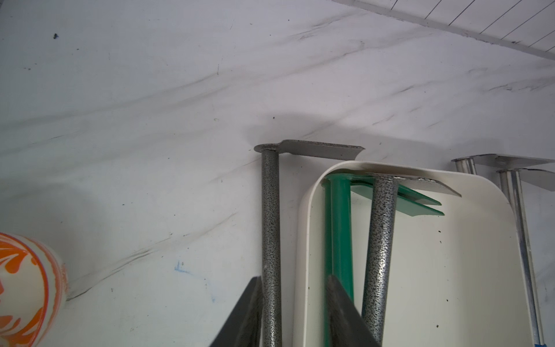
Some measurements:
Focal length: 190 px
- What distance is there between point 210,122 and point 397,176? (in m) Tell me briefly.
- Roughly 0.230 m.
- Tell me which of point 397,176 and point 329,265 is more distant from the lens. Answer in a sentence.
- Point 329,265 is further.
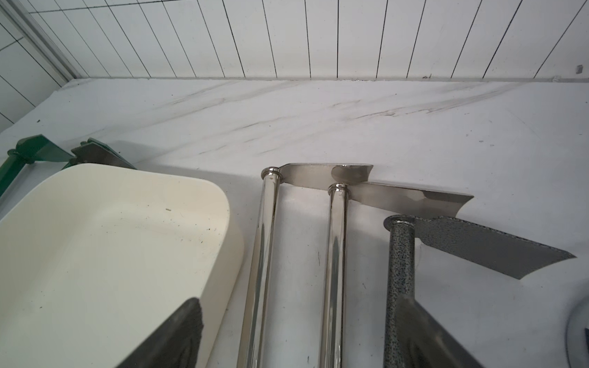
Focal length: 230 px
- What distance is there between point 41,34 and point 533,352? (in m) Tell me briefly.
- Roughly 1.013 m.
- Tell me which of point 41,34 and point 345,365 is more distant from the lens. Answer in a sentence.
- Point 41,34 is further.
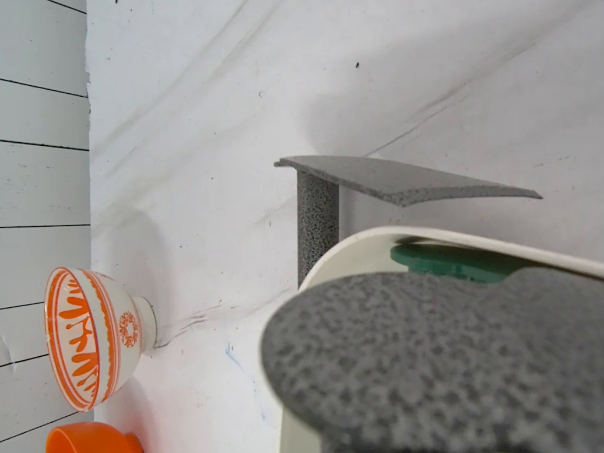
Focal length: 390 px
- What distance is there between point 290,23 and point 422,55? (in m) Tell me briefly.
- Roughly 0.098 m.
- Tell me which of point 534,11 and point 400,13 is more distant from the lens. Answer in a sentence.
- Point 400,13 is further.
